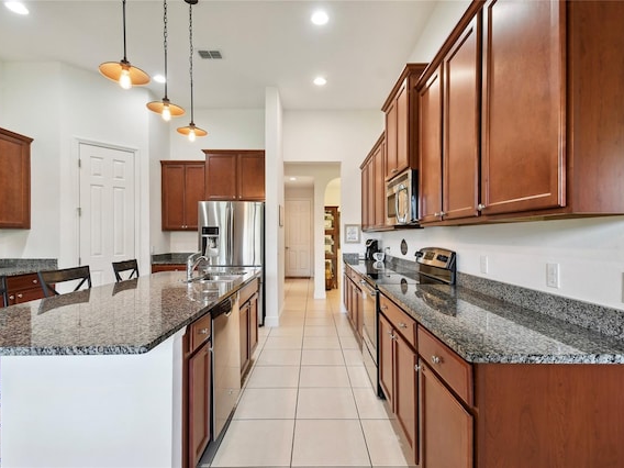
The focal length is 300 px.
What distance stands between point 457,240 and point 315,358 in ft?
6.05

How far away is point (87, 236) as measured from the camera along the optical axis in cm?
402

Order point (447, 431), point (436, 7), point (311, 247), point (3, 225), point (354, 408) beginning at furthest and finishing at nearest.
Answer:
point (311, 247)
point (3, 225)
point (436, 7)
point (354, 408)
point (447, 431)

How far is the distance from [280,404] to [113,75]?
2.61 m

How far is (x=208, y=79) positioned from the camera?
420 cm

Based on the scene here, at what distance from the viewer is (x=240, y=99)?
4806mm

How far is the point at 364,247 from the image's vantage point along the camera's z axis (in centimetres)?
506

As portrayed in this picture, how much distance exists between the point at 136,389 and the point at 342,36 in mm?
3586

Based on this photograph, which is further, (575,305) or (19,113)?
(19,113)

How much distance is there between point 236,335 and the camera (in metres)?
2.22

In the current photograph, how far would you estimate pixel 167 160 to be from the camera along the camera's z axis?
193 inches

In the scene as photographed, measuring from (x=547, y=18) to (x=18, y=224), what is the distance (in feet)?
16.7

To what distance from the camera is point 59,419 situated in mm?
1175

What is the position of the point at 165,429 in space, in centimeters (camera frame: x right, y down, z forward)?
(-58, 77, 120)

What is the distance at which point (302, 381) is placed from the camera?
262 cm

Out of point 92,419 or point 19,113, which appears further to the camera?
point 19,113

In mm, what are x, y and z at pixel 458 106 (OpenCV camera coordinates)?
(799, -694, 1619)

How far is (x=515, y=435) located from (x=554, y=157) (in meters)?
0.91

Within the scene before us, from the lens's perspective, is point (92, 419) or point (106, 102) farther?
point (106, 102)

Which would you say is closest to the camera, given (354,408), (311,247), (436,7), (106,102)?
(354,408)

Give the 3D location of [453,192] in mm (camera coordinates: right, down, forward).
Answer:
(807, -234, 1700)

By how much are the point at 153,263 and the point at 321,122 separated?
3.45 metres

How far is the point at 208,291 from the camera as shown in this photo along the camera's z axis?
6.56 feet
